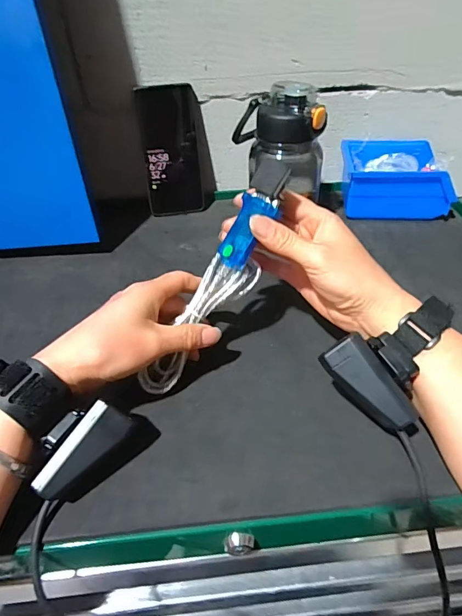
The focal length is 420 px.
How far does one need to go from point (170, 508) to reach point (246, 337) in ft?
0.57

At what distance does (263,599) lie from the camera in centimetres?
38.7

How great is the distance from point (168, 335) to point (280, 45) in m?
0.41

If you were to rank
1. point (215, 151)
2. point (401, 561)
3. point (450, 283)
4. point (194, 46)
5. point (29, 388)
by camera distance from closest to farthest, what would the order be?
point (29, 388)
point (401, 561)
point (450, 283)
point (194, 46)
point (215, 151)

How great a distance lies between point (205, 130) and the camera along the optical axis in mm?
565

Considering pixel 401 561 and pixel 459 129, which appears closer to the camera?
pixel 401 561

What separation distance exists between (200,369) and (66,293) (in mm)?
202

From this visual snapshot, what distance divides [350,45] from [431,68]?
0.379ft

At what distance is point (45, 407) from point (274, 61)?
0.48 metres

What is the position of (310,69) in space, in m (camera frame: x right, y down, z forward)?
(0.101, -0.304, 0.532)

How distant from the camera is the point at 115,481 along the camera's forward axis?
0.30 m

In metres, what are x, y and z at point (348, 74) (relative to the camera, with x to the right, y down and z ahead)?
(0.152, -0.302, 0.540)

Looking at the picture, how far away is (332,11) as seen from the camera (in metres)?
0.50

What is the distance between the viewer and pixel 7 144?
2.395ft

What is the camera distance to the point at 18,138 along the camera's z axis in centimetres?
74.7

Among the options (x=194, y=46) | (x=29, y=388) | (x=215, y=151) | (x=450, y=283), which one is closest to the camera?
(x=29, y=388)

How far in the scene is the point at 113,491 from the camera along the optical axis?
0.960 feet

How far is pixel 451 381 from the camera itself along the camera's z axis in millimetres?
276

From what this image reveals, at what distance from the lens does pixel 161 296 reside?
12.95 inches

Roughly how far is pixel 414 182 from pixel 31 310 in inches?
18.88

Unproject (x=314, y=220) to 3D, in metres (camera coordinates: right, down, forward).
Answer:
(0.068, -0.071, 0.342)

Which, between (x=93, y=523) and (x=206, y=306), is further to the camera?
(x=206, y=306)

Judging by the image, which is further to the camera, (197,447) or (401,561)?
(401,561)
